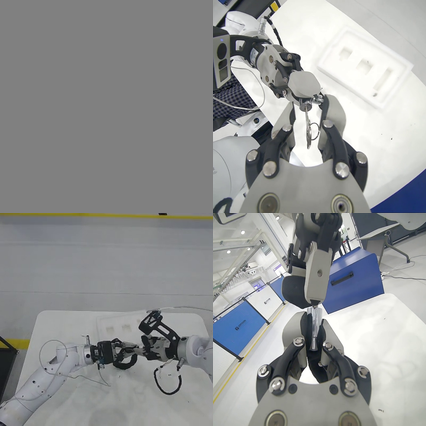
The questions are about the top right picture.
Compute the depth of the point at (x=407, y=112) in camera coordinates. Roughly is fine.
Maybe 40 centimeters.
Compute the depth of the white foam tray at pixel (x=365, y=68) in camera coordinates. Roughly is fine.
Maybe 39 centimeters.
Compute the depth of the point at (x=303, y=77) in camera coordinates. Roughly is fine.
Maybe 14 centimeters.
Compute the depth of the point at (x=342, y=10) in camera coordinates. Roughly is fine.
Maybe 109 centimeters.
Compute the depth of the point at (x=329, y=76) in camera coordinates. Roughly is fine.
Maybe 42 centimeters.
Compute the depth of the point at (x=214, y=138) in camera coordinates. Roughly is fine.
Maybe 115 centimeters.
